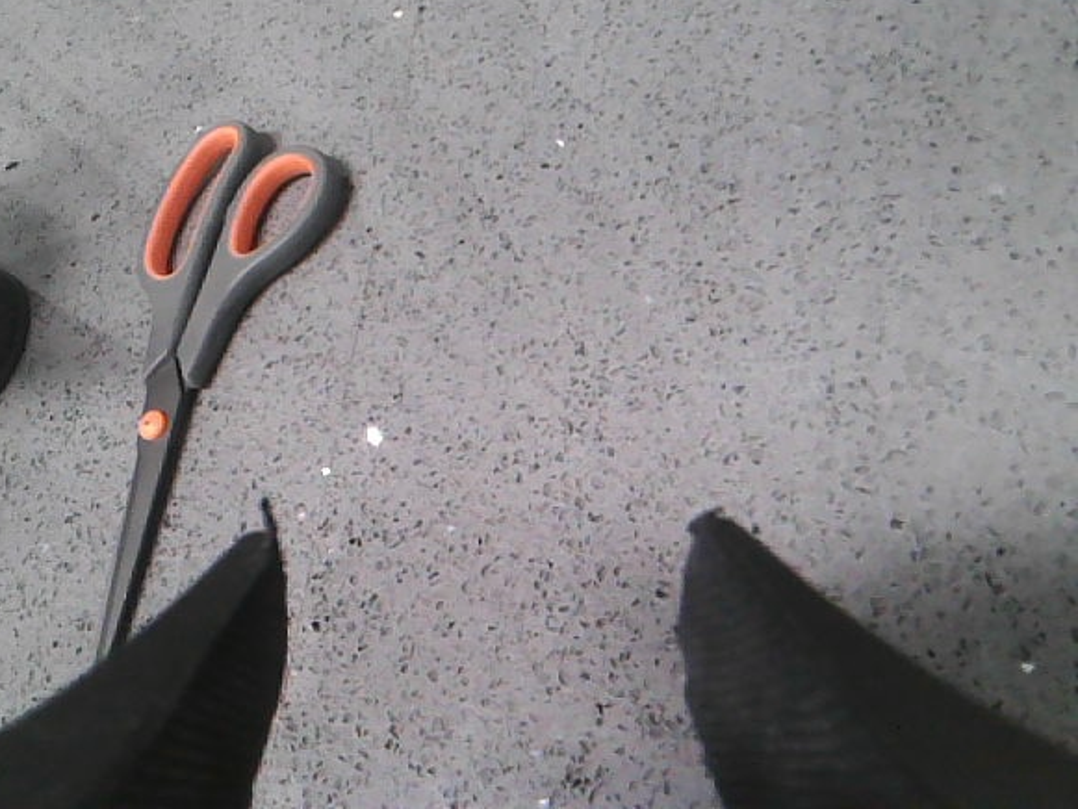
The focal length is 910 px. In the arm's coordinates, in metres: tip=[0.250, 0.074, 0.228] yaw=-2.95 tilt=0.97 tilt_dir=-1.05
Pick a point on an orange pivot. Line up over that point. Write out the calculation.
Orange pivot: at (153, 427)
Going straight down, the gripper lands at: (712, 710)
Offset right in the picture ≈ -0.164 m
Offset up in the picture ≈ 0.099 m
Picture right, in the arm's axes = (cos(yaw), sin(yaw)) = (cos(-2.95), sin(-2.95)) = (-0.982, -0.190)
Picture up, in the arm's axes = (-sin(yaw), cos(yaw)) = (0.190, -0.982)
Move = offset right × picture right + offset up × picture up = -0.164 × (-0.982, -0.190) + 0.099 × (0.190, -0.982) = (0.180, -0.066) m
Goal = tip + move = (0.250, 0.074) + (0.180, -0.066) = (0.430, 0.008) m
Distance to move = √(0.180² + (-0.066)²) = 0.192 m
Lined up before moving (within 0.02 m)? 0.192 ≥ 0.02, so no
